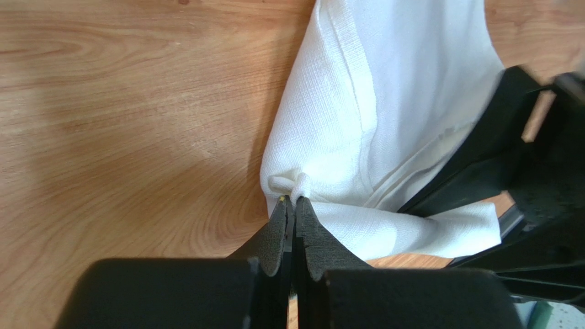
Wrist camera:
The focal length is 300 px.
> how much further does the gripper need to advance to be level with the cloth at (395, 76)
9.3 cm
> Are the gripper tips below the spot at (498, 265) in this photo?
no
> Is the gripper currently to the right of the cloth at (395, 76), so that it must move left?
no
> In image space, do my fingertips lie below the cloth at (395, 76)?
yes
